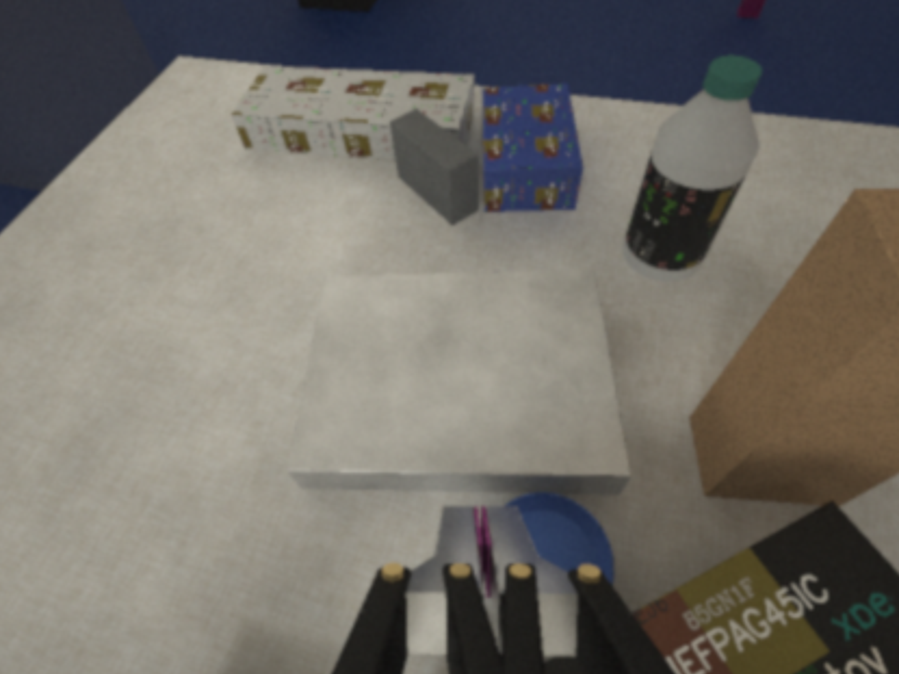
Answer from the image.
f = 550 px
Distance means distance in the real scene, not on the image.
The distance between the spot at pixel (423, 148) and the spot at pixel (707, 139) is 22.9 cm.
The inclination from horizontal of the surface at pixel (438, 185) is 90 degrees.
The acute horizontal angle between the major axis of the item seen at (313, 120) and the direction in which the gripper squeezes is 12 degrees.
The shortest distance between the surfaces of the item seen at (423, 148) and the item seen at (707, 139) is 13.7 cm.
